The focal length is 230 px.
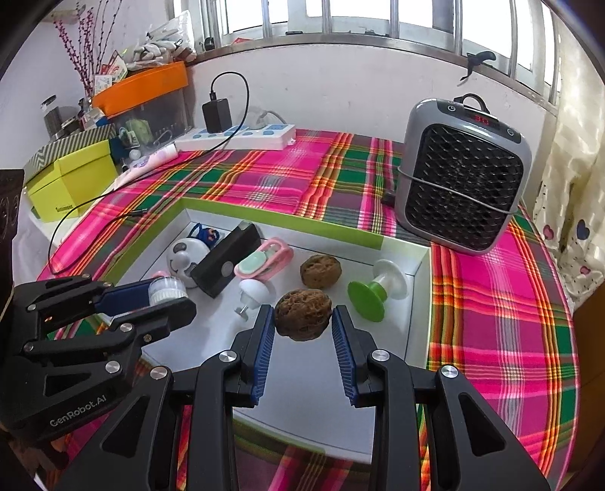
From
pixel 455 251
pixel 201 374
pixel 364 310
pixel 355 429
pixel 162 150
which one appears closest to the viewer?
pixel 201 374

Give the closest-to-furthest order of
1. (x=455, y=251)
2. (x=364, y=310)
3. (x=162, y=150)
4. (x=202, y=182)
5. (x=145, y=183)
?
(x=364, y=310) < (x=455, y=251) < (x=202, y=182) < (x=145, y=183) < (x=162, y=150)

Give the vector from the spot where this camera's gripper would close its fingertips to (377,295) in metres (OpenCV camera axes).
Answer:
(0.046, -0.011, 0.005)

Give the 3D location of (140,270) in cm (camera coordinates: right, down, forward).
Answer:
(-15.2, 1.7, 18.4)

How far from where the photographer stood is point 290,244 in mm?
202

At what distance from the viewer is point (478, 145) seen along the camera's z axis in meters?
0.12

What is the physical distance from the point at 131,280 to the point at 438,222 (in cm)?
28.3

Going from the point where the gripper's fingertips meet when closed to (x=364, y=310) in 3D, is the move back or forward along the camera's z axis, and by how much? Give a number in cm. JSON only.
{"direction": "forward", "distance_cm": 2.1}

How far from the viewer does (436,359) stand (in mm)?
129

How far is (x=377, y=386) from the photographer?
0.07 meters

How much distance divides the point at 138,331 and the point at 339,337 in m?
0.10

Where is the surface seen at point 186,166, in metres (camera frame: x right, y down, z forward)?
(-0.199, -0.151, 0.352)

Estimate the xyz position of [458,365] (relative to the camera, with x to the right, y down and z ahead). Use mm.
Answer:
(112, 79, 122)

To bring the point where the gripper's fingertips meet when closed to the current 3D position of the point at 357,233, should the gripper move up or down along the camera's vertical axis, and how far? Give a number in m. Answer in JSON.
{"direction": "up", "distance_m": 0.051}

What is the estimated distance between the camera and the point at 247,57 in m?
0.39

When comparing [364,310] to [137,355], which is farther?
[364,310]

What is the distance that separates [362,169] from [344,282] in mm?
200

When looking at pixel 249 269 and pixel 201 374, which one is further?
pixel 249 269

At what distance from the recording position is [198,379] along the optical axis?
6.4 cm

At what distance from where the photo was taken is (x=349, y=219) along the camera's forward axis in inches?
8.91

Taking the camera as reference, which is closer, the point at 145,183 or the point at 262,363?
the point at 262,363

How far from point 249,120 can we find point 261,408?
1.946 feet

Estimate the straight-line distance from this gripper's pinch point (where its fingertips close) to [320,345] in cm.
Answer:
3.2

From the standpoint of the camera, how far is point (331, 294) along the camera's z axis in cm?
17.1

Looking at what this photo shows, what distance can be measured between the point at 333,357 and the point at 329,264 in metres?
0.06

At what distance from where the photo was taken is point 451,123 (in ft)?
0.41

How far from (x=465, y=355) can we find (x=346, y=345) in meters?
0.12
